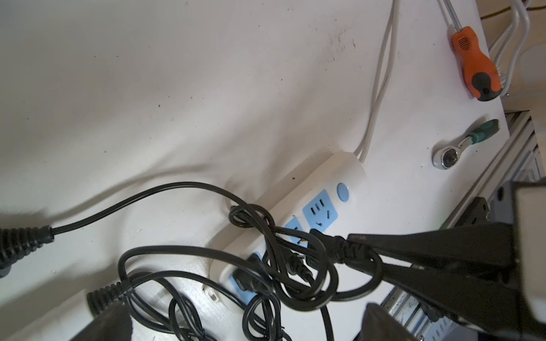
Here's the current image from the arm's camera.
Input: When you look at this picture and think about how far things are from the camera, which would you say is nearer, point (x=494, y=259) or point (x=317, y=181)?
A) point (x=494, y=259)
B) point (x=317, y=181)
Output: A
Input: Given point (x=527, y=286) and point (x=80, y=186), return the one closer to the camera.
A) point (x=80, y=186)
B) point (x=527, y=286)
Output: B
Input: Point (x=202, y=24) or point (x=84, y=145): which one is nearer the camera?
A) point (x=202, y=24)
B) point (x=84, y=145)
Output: B
